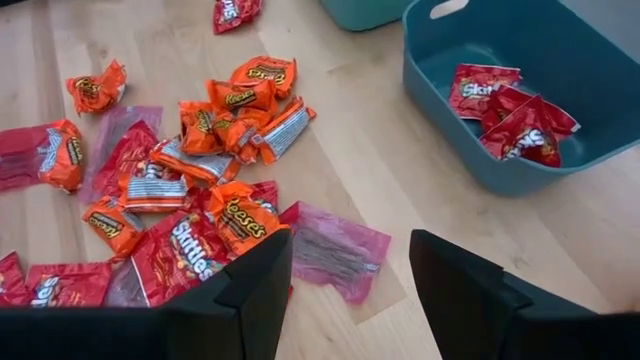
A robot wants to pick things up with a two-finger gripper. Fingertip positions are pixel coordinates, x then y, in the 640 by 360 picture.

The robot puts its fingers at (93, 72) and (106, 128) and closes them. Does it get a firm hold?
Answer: Yes

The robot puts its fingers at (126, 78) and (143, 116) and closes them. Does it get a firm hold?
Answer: No

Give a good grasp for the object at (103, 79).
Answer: [[67, 104], [140, 82]]

